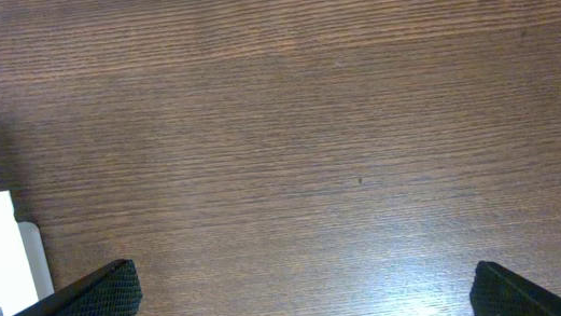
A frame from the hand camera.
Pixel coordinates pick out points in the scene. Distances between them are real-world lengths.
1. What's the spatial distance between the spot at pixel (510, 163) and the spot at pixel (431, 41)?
Around 10 cm.
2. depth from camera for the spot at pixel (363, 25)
21 cm or so.
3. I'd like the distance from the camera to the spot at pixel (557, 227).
Depth: 22 cm.
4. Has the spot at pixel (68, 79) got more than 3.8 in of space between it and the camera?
Yep.
